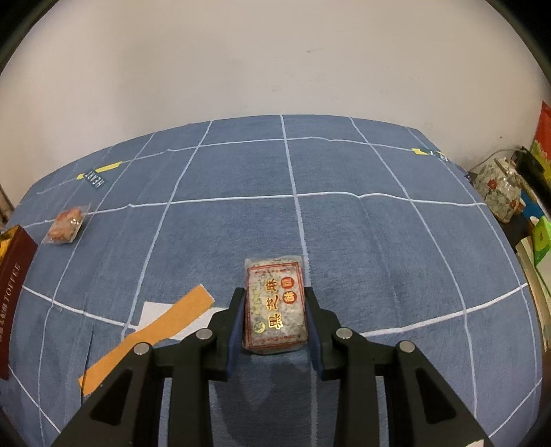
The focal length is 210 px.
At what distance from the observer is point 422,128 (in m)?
0.321

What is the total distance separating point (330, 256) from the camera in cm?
14.6

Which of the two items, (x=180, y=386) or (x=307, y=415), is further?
(x=307, y=415)

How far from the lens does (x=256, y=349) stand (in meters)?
0.094

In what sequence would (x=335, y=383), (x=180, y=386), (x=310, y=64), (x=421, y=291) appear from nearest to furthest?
(x=180, y=386)
(x=335, y=383)
(x=421, y=291)
(x=310, y=64)

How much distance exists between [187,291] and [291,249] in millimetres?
80

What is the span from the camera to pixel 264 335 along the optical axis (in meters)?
0.095

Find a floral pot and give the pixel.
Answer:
(498,193)

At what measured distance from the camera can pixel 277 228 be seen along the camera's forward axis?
0.545 ft

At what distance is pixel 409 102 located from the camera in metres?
0.287

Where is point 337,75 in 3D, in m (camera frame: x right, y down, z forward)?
(0.115, -0.282, 0.274)

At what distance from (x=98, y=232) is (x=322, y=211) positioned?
236 millimetres

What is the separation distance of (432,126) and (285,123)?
334mm

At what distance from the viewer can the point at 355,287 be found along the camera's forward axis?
129mm

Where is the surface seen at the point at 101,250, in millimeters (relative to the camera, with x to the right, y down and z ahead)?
(-169, 13, 160)

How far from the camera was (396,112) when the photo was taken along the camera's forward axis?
12.16 inches

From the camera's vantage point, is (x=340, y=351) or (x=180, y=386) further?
(x=340, y=351)

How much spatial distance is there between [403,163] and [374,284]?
0.198 m
